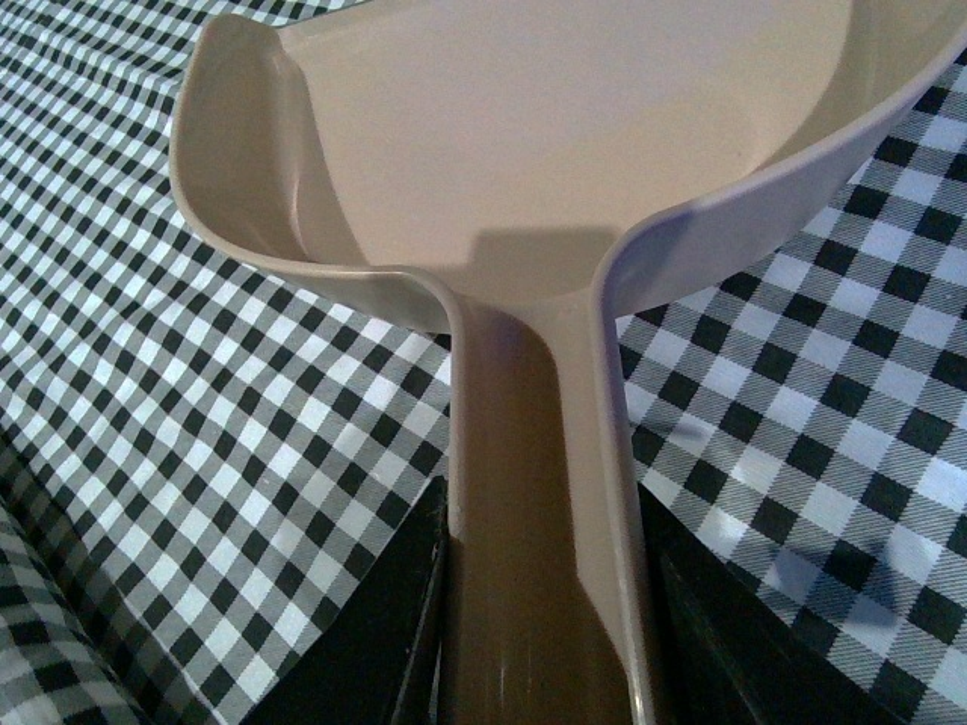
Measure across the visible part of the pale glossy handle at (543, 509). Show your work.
Actual span ≈ 2.7 cm
Opposite edges: (451, 509), (636, 509)
Apparent span = 636 - 451 = 185 px
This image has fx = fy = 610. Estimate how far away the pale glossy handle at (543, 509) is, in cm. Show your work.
Depth = focal length · actual span / apparent span = 610 · 2.7 / 185 = 8.9 cm
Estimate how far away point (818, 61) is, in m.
0.168
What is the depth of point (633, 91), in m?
0.192
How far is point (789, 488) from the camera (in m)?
0.166
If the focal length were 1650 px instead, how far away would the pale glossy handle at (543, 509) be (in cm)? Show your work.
Depth = focal length · actual span / apparent span = 1650 · 2.7 / 185 = 24.1 cm
